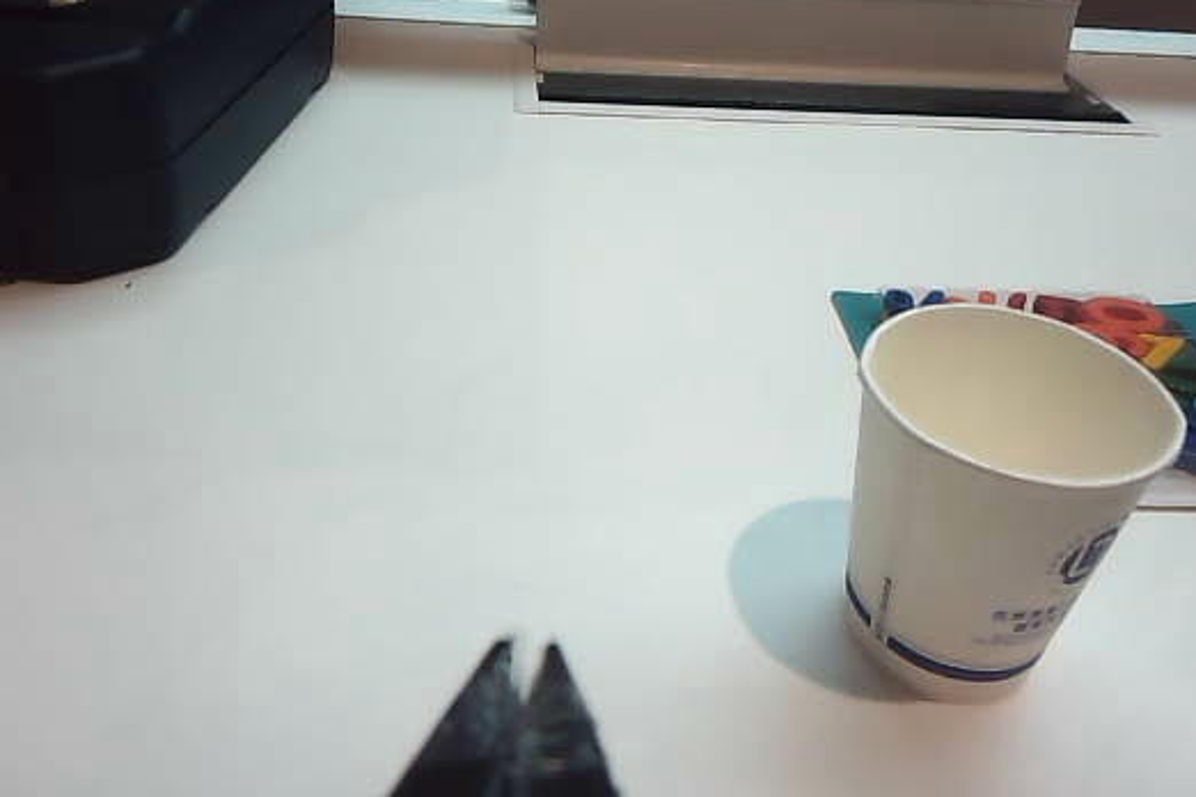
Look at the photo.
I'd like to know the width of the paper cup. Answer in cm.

My estimate is 7.0 cm.

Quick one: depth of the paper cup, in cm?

22.9 cm, roughly.

